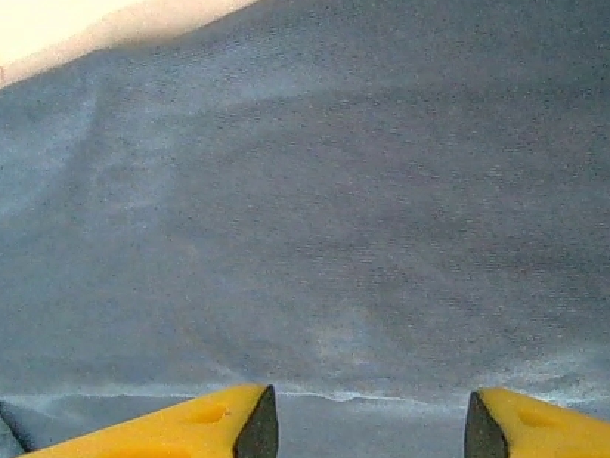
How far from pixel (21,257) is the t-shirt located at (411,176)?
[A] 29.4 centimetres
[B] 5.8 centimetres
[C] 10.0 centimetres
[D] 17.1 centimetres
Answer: [D]
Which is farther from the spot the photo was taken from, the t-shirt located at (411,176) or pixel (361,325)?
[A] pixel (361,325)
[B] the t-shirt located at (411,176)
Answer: [A]
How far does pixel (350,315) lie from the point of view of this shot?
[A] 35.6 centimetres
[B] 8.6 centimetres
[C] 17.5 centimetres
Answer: [C]
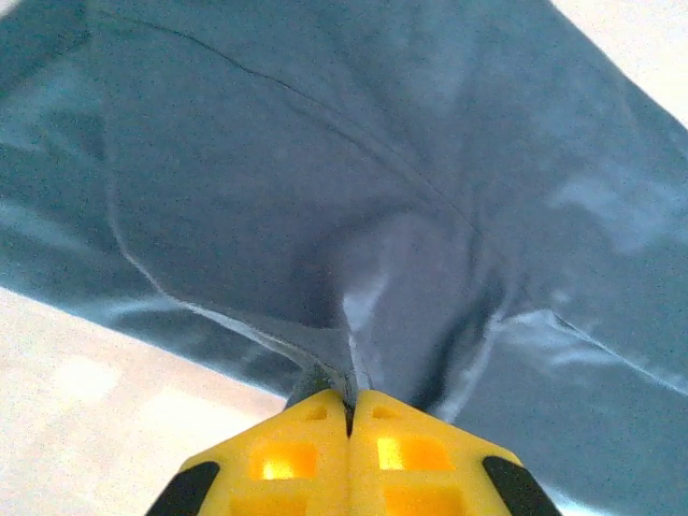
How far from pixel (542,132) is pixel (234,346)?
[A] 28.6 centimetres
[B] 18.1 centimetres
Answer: [B]
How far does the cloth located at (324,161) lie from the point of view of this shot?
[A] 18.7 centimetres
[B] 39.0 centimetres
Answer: [A]
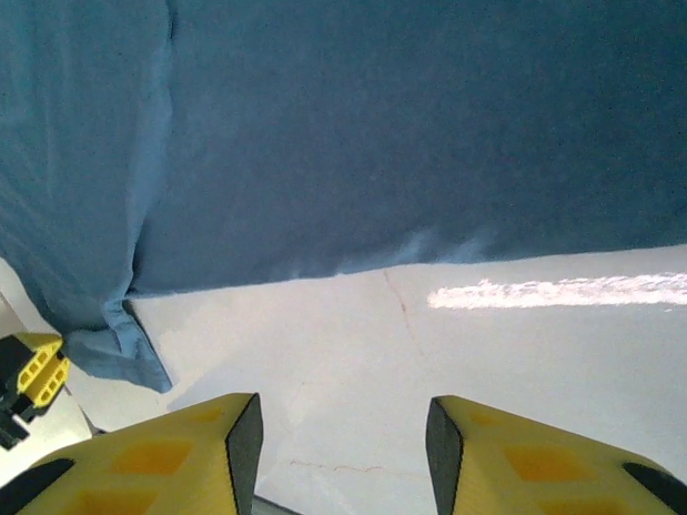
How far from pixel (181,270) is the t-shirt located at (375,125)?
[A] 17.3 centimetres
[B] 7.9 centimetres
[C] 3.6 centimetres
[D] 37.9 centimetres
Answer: [A]
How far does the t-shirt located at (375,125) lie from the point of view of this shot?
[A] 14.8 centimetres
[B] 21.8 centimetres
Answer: [A]
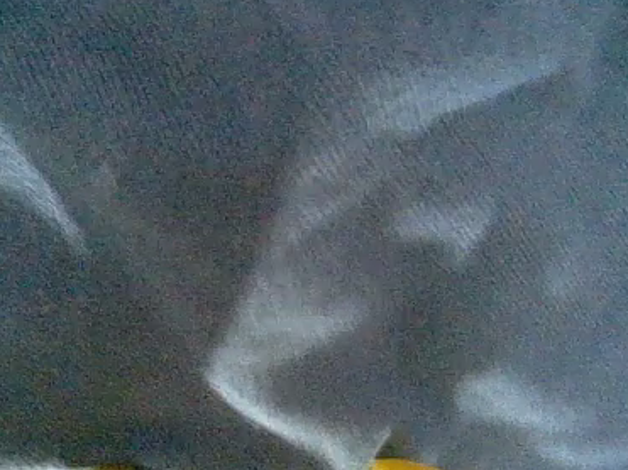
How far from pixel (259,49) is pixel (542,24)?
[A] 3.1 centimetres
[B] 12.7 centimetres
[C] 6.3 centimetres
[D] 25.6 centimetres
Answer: [A]
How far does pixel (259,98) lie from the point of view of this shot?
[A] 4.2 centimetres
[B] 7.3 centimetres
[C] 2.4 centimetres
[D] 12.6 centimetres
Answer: [B]
